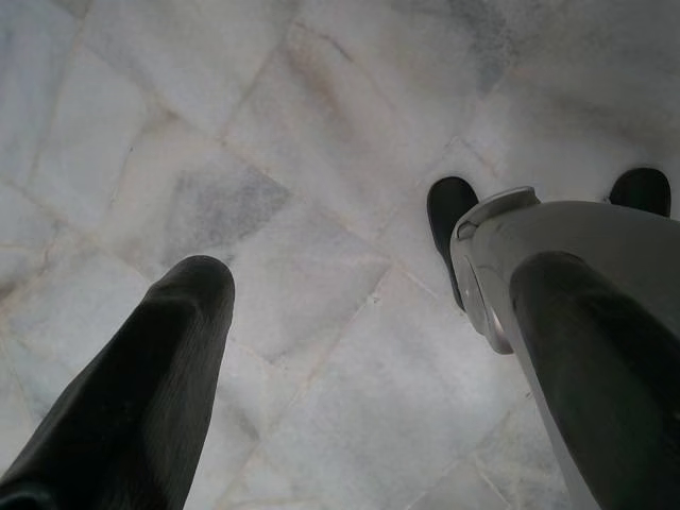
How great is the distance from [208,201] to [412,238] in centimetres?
29.3

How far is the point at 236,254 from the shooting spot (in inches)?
24.74

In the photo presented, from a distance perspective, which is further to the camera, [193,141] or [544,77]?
[193,141]

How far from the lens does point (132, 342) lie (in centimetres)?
6.7

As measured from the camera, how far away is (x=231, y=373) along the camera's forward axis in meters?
0.660

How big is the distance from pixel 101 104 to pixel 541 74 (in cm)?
60.4

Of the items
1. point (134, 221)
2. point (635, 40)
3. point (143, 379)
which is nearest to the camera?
point (143, 379)

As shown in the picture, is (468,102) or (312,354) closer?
(468,102)

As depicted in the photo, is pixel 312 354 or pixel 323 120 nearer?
pixel 323 120

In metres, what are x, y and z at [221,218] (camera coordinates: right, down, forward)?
(-0.174, -0.054, 0.622)

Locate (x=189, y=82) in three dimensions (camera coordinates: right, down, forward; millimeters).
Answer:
(-214, -243, 603)

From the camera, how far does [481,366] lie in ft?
1.974

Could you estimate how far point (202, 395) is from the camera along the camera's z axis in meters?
0.080

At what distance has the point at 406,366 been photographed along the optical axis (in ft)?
2.025

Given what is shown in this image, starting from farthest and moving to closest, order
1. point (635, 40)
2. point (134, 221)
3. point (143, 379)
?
point (134, 221) > point (635, 40) > point (143, 379)

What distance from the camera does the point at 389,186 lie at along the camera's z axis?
578mm

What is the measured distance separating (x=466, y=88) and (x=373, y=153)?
141 millimetres

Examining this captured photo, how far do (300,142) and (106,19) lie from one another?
0.338 m

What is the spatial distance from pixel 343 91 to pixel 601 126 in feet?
1.062

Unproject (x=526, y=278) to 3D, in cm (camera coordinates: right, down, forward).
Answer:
(4.1, 0.5, 9.8)

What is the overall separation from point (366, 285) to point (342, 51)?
1.027ft

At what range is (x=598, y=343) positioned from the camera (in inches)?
2.74

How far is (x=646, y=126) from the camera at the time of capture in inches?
20.56
